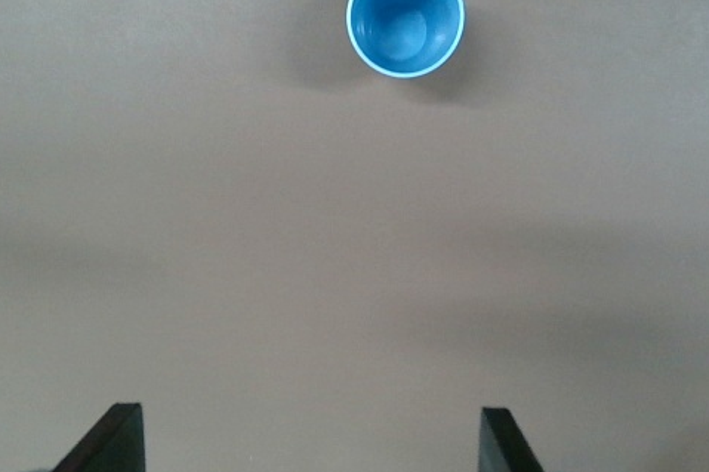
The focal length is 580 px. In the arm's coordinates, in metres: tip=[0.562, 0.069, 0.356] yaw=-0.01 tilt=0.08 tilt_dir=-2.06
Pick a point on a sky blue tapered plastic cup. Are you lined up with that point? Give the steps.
Sky blue tapered plastic cup: pixel (404, 3)
Spot straight below the gripper: (353, 204)
Error right in the image ≈ 0.043 m
Error up in the image ≈ 0.169 m
Image right, in the arm's axes = (cos(yaw), sin(yaw)) = (cos(-0.01), sin(-0.01)) = (1.000, -0.010)
Image up, in the arm's axes = (-sin(yaw), cos(yaw)) = (0.010, 1.000)
Move = error right · image right + error up · image up = 0.043 · (1.000, -0.010) + 0.169 · (0.010, 1.000) = (0.045, 0.169) m
Goal = tip + move = (0.562, 0.069) + (0.045, 0.169) = (0.607, 0.238) m
Length of the move = √(0.045² + 0.169²) = 0.175 m
Lined up (within 0.02 m)? 0.175 ≥ 0.02, so no
